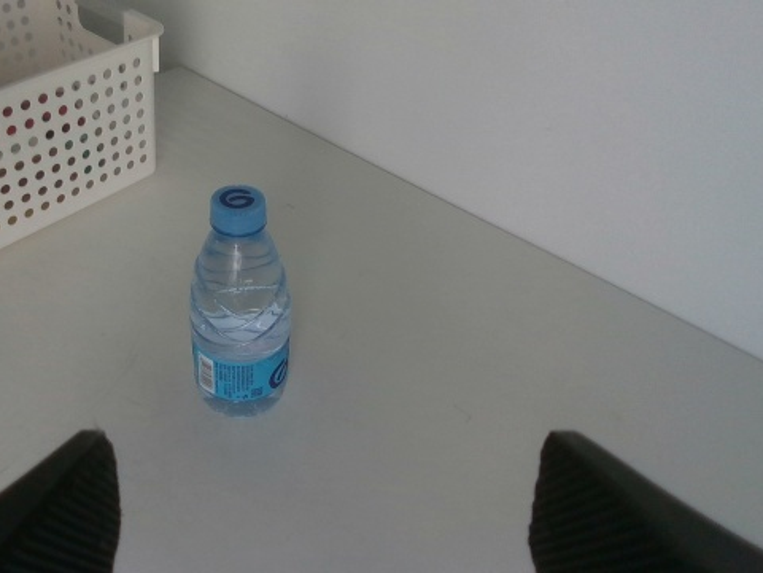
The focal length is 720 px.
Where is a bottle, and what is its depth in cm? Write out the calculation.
Location: (240, 303)
Edge pixels: (191, 300), (290, 300)
Apparent size = 290 - 191 = 99 px
Physical size: about 6.0 cm
Depth = focal length * physical size / apparent size = 720 * 6.0 / 99 = 43.6 cm
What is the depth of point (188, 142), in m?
0.783
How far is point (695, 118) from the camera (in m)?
0.511
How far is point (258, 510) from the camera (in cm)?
45.2
